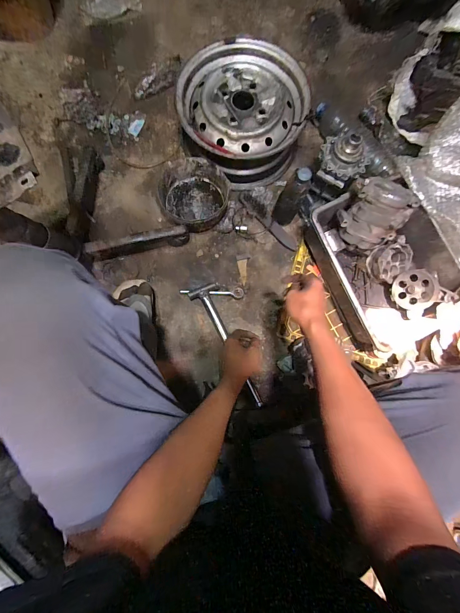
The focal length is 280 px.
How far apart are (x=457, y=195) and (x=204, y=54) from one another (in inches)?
29.09

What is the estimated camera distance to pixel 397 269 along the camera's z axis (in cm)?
78.9

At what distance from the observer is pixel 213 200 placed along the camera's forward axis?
852 mm

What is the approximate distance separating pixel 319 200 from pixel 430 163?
0.902ft

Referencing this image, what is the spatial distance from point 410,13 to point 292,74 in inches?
16.92

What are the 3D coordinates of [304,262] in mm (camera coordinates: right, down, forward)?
(220, -131, 836)

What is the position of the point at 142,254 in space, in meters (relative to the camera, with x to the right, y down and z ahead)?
(-0.259, -0.152, 0.839)

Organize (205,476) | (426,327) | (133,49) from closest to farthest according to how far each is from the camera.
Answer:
(205,476) → (426,327) → (133,49)

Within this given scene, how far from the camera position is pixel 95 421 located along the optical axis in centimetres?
29.0

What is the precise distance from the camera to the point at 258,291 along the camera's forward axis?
0.83 meters

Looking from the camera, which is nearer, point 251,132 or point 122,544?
point 122,544

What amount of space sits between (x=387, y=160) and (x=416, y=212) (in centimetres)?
17.2

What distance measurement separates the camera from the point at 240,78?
0.76 meters

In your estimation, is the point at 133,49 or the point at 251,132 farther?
the point at 133,49

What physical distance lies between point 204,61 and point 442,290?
2.833 ft

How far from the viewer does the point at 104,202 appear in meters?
0.86

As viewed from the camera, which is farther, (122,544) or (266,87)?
(266,87)

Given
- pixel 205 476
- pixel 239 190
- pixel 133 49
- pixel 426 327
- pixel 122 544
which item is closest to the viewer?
pixel 122 544

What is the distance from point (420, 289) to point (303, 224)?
34.8 cm

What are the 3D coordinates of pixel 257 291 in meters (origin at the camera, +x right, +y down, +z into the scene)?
(0.079, -0.044, 0.831)

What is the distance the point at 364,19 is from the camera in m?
0.85

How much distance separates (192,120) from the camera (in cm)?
77.2

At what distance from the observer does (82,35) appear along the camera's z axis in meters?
0.94
